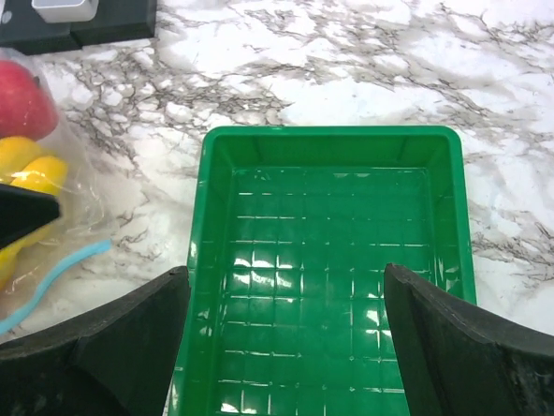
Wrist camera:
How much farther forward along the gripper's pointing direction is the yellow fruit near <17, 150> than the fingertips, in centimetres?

~19.4 centimetres

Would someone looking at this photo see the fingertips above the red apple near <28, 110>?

no

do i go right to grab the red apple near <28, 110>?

no

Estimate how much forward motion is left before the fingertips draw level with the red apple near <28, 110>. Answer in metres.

~0.229 metres

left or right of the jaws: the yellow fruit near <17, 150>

left

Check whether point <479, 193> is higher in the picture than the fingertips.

yes

